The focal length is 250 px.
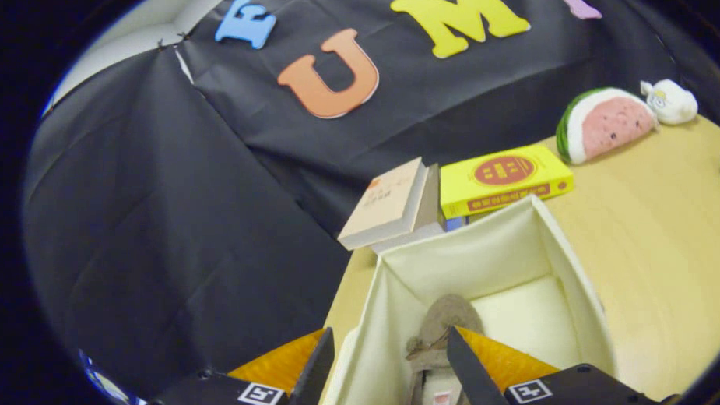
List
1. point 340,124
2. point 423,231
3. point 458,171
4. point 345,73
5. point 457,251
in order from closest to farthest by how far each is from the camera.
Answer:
point 457,251 → point 423,231 → point 458,171 → point 345,73 → point 340,124

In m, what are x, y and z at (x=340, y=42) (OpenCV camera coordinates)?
(-0.090, -0.608, 0.661)

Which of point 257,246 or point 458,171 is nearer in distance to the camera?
point 458,171

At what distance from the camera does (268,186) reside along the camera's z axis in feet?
3.04

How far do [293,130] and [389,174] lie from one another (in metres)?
0.41

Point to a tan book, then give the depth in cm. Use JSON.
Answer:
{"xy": [389, 206], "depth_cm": 52.5}

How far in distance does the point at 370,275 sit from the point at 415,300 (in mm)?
276

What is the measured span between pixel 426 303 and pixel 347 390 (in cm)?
19.8

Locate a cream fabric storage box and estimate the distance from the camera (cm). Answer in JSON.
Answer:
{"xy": [560, 248], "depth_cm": 15.8}

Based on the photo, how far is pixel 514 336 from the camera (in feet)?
0.74

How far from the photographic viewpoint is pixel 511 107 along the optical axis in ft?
2.05

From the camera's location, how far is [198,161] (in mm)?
741

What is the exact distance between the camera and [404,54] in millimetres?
641

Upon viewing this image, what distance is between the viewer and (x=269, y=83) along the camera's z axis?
2.585 ft

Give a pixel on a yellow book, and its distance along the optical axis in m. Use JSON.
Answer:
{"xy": [506, 179], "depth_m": 0.435}

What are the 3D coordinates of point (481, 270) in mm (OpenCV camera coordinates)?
(148, 95, 272)

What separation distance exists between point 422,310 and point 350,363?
0.17m

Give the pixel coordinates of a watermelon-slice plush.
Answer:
[603,126]

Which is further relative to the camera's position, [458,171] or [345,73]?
[345,73]

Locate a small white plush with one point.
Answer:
(671, 103)

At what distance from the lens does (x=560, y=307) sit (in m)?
0.21

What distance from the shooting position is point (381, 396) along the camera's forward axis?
17.8cm
